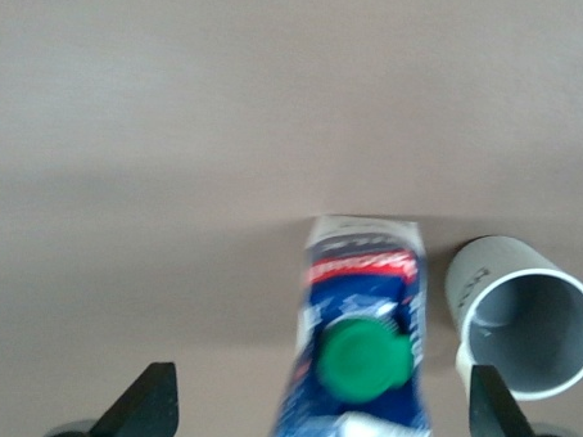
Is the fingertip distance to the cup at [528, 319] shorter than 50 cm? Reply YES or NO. YES.
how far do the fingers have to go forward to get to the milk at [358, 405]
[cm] Approx. 3.0 cm.
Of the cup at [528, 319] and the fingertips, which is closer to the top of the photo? The cup at [528, 319].
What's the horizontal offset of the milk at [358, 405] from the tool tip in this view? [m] 0.012 m right.
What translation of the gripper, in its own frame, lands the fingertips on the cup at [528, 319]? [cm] 13.8 cm right; 3.9 cm down; 20.0 cm forward.
